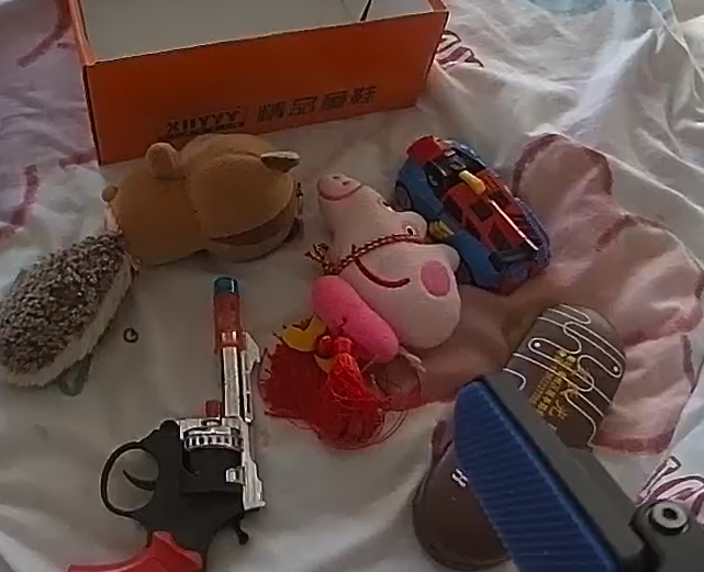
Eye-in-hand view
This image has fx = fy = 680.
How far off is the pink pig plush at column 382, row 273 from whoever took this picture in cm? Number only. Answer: 34.8
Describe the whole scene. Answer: Several toys lie on a white patterned sheet, including a pink pig plush, a brown plush, a toy revolver and a blue and red toy car. An open orange box stands behind them. A dark gripper jaw with a blue pad reaches in from the lower right.
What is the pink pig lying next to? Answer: The pink pig is lying next to the blue and red toy car.
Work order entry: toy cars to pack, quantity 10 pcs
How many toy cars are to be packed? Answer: 10 pcs
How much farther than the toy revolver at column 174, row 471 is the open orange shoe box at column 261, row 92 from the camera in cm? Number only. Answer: 8.4
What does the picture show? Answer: It shows an assortment of toys and an open orange box on a patterned bed sheet, with a gripper at the edge.
